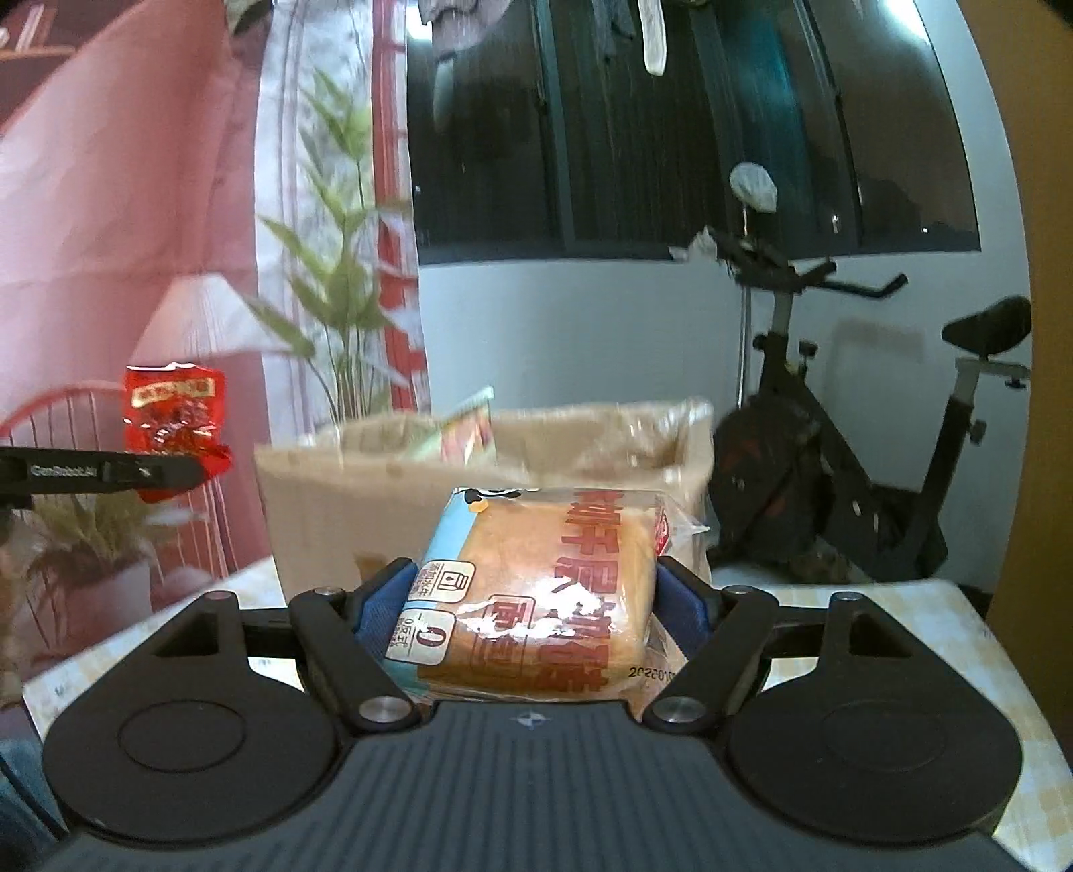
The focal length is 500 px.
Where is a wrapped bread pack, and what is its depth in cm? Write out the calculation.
Location: (544, 591)
Edges: (411, 585), (653, 599)
Apparent size = √((653 - 411)² + (599 - 585)²) = 242 px
Physical size ≈ 5.7 cm
Distance from the camera = focal length · physical size / apparent size = 500 · 5.7 / 242 = 11.8 cm
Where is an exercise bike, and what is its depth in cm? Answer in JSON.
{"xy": [829, 439], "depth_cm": 111.0}
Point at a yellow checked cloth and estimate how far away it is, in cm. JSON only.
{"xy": [939, 624], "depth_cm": 34.8}
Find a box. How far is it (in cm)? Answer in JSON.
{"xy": [322, 510], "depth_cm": 29.2}
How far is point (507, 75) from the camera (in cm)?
136.2
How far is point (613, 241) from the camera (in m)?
1.559
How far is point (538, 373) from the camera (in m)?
1.408
